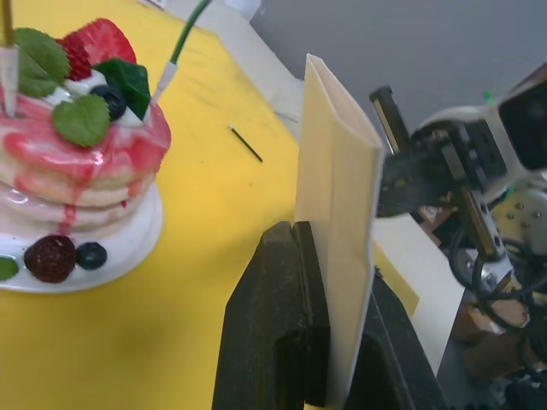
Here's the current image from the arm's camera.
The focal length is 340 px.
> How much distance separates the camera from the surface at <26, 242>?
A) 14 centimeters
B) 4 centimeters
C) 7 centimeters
A
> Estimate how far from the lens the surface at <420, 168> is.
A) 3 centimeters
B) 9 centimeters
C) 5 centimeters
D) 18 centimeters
D
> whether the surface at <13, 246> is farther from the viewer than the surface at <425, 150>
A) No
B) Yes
A
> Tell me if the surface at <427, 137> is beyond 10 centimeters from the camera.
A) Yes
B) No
A
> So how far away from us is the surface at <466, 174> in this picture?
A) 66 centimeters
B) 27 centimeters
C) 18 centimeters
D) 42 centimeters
C
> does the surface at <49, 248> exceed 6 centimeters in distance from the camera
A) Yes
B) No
A
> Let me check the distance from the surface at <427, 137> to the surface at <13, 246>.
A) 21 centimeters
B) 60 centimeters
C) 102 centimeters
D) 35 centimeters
A
